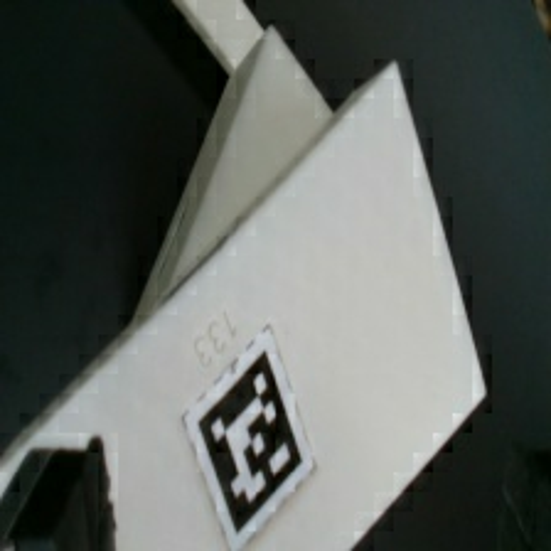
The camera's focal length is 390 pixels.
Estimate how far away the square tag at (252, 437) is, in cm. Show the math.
Physical span ~ 2.6 cm
Edge pixels: (197, 458), (299, 421)
Span in pixels = sqrt((299 - 197)**2 + (458 - 421)**2) = 109 px
Depth = focal length * physical span / span in pixels = 390 * 2.6 / 109 = 9.3 cm
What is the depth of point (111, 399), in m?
0.091
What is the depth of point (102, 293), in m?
0.247
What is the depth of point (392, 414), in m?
0.103
